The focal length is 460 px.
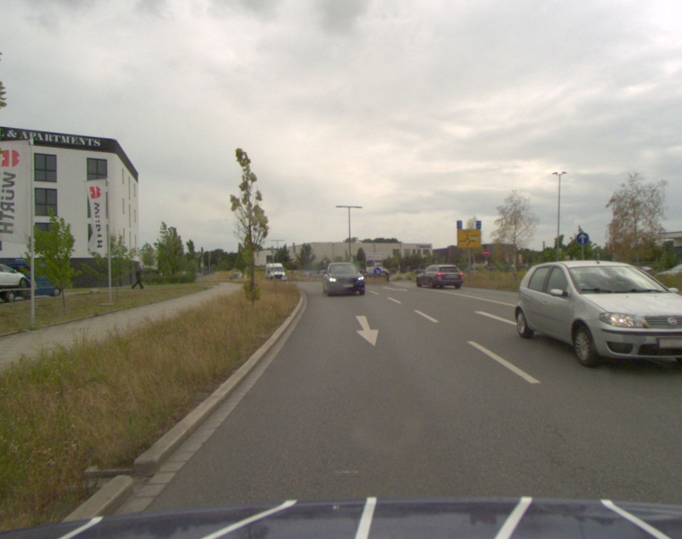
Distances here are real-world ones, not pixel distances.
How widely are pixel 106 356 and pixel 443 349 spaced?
18.9ft

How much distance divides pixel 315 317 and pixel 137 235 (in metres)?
51.2

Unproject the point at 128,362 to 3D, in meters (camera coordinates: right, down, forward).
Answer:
(-3.61, 1.61, 8.13)

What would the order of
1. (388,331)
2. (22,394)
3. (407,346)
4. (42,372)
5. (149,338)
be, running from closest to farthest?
(22,394) < (42,372) < (407,346) < (149,338) < (388,331)

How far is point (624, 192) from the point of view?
25381 millimetres

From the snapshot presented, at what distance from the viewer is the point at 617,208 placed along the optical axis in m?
26.0

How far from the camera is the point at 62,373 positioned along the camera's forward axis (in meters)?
6.61

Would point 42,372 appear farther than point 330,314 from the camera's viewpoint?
No

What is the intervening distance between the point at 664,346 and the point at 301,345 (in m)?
6.52

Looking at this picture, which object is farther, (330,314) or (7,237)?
(7,237)

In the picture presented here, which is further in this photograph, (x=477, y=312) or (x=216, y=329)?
(x=477, y=312)

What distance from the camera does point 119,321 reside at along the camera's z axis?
1372 cm

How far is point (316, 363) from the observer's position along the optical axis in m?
7.80

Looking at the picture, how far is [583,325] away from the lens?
5993mm

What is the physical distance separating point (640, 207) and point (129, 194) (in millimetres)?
50281

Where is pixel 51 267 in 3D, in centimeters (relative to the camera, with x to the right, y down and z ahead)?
(-1206, -8, 2014)

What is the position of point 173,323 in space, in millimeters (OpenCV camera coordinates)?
(-4104, 1354, 11655)

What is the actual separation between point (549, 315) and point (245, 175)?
11770 millimetres

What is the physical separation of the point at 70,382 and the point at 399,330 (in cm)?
677

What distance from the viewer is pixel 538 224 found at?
39.3 meters

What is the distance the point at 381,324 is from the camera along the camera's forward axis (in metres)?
12.2

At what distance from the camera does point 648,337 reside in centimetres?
535

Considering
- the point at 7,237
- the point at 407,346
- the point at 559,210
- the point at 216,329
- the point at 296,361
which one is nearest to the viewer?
the point at 296,361
